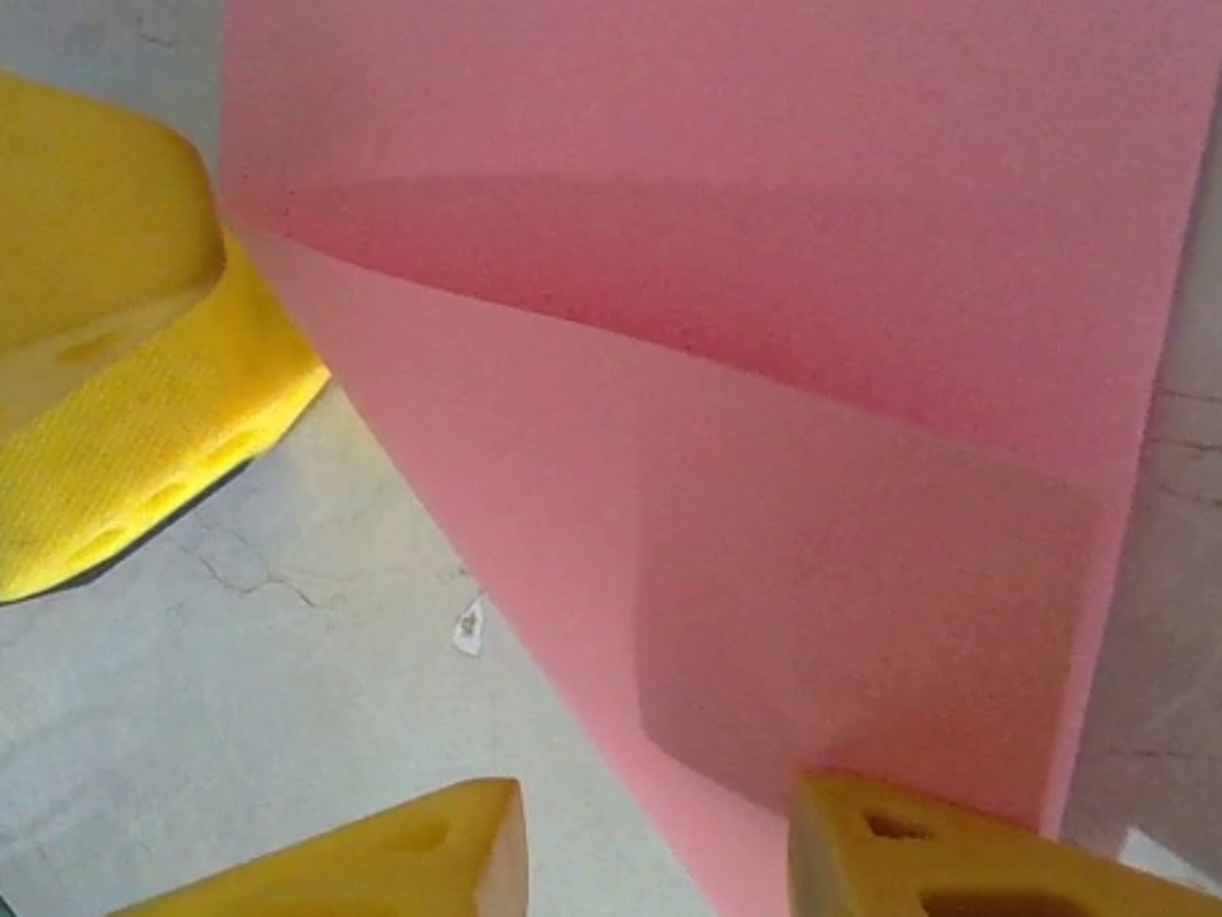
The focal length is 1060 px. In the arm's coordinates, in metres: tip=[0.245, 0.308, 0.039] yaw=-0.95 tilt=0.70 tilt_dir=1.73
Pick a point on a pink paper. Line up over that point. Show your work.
Pink paper: at (713, 155)
Going straight down, the gripper lands at: (789, 737)
Error right in the image ≈ -0.009 m
Error up in the image ≈ 0.059 m
Image right, in the arm's axes = (cos(yaw), sin(yaw)) = (cos(-0.95), sin(-0.95)) = (0.582, -0.813)
Image up, in the arm's axes = (-sin(yaw), cos(yaw)) = (0.813, 0.582)
Move = error right · image right + error up · image up = -0.009 · (0.582, -0.813) + 0.059 · (0.813, 0.582) = (0.043, 0.042) m
Goal = tip + move = (0.245, 0.308) + (0.043, 0.042) = (0.288, 0.350) m
Distance to move = √(0.043² + 0.042²) = 0.060 m
Lined up before moving (within 0.02 m)? 0.060 ≥ 0.02, so no
